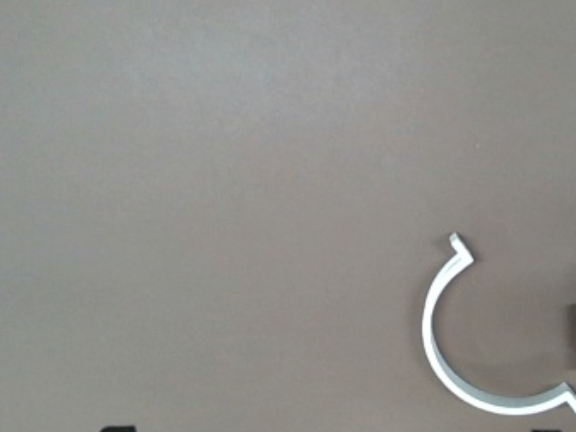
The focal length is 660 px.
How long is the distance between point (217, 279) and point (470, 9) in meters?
0.348

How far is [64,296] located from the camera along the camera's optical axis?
0.710 meters

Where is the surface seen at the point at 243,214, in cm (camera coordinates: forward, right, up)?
(64.8, -4.1, 0.2)

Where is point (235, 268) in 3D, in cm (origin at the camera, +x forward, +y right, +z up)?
(65.9, -5.0, -5.2)

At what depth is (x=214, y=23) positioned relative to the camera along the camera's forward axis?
0.627m

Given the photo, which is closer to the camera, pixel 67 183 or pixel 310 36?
pixel 310 36

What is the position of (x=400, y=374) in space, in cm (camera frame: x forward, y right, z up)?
(63.2, 10.9, -15.4)

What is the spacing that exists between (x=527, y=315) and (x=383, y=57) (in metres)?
0.272

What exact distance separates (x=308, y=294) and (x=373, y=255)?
7.5 cm

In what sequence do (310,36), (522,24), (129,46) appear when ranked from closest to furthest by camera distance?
(522,24) < (310,36) < (129,46)

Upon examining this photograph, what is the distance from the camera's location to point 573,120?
1.828ft

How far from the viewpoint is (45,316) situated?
0.720 metres

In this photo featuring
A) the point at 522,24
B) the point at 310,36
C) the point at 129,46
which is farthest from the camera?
the point at 129,46

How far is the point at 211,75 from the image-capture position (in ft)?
2.087

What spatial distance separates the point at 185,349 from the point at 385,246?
0.231m

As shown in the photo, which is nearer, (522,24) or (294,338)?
(522,24)

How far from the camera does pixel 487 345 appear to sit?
606mm

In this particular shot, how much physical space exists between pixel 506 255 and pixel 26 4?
51.7 centimetres

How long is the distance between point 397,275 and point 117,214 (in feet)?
0.930

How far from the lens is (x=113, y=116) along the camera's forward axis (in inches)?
26.26

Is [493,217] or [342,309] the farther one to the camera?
[342,309]

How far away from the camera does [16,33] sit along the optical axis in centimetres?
68.0

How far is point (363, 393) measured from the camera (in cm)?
64.4
